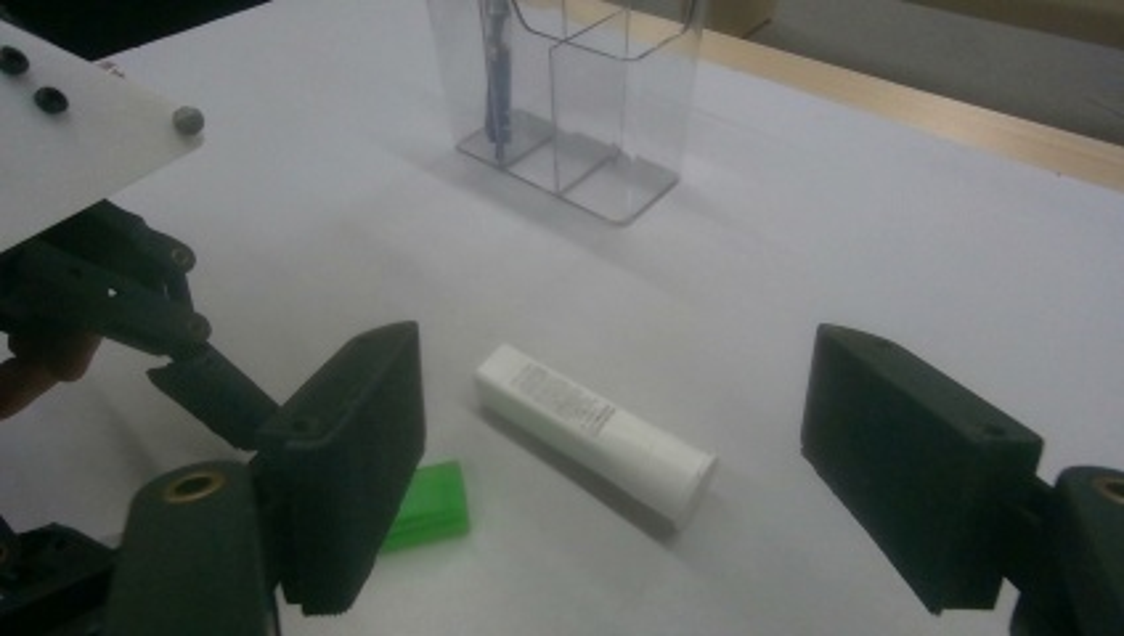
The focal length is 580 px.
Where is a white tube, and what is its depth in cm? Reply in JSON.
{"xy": [637, 457], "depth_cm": 18.3}
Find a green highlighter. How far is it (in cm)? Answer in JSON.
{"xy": [430, 520], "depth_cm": 18.2}
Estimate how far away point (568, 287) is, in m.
0.267
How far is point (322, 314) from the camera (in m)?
0.260
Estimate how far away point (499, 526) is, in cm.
19.3
